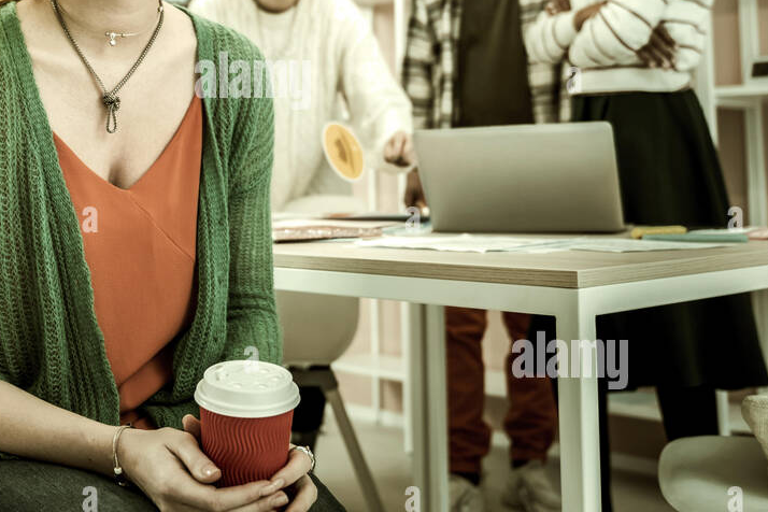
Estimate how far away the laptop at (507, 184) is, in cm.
136.9
